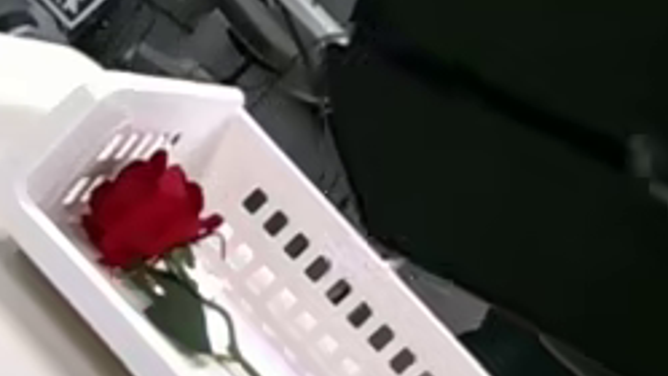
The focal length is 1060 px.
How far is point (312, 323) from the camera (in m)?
0.849
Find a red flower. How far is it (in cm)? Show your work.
Position in the image: (154, 208)
Edge pixels: (89, 240), (197, 186)
Apparent size = √((197 − 89)² + (240 − 186)²) = 121 px
Physical size ≈ 7.9 cm
Depth = focal length × physical size / apparent size = 1060 × 7.9 / 121 = 69.2 cm
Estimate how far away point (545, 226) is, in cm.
10.9
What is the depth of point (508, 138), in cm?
11.1
